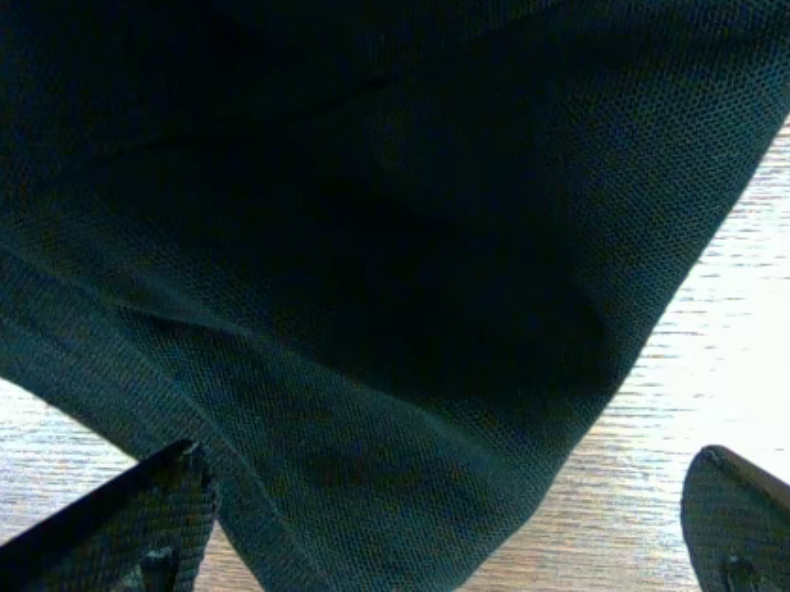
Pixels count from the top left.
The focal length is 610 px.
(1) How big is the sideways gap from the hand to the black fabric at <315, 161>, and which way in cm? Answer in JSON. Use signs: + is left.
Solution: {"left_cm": 2.3}
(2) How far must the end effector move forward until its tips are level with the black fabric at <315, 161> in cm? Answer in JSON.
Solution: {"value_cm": 3.3}
